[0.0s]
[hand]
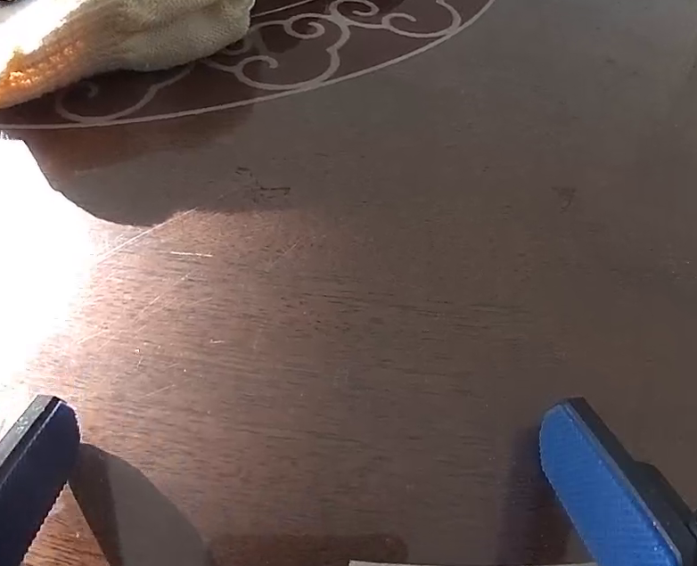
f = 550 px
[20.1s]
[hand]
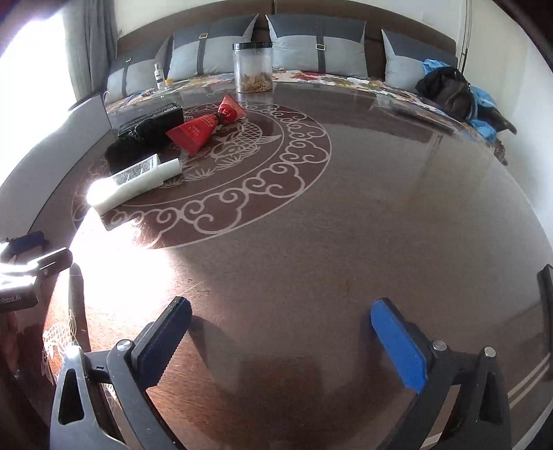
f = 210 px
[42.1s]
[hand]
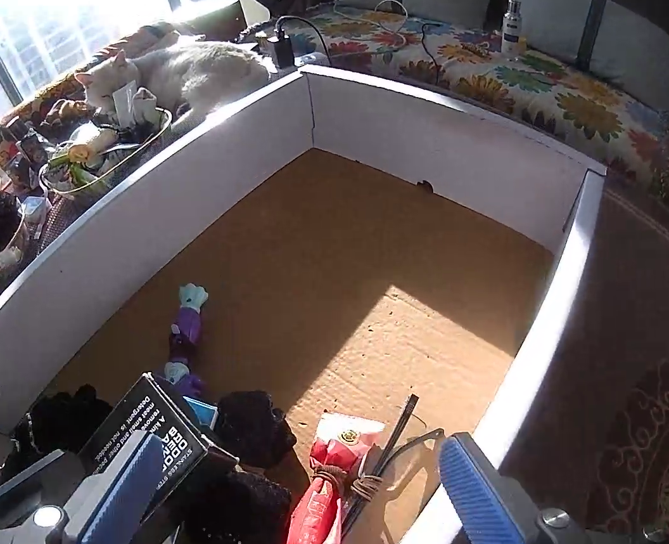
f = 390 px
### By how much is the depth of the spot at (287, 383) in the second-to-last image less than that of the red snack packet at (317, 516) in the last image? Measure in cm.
6.9 cm

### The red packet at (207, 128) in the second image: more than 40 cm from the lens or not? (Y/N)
N

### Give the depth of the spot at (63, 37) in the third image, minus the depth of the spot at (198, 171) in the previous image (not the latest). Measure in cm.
192.5 cm

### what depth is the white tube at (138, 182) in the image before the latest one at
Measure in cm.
16.6 cm

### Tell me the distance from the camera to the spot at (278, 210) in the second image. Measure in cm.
15.9 cm

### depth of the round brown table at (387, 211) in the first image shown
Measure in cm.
14.8 cm

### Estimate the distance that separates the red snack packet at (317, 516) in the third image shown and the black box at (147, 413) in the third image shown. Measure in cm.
9.5 cm

